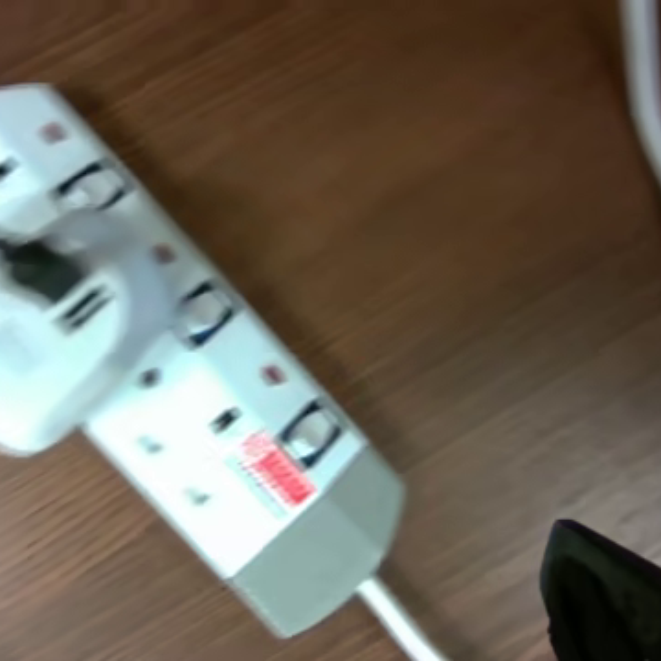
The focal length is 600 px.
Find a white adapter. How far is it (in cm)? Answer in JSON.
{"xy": [21, 360], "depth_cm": 15.7}
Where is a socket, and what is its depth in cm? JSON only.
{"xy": [224, 404], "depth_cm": 19.4}
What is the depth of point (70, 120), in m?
0.20
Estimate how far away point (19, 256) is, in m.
0.16
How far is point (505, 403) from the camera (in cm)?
22.6
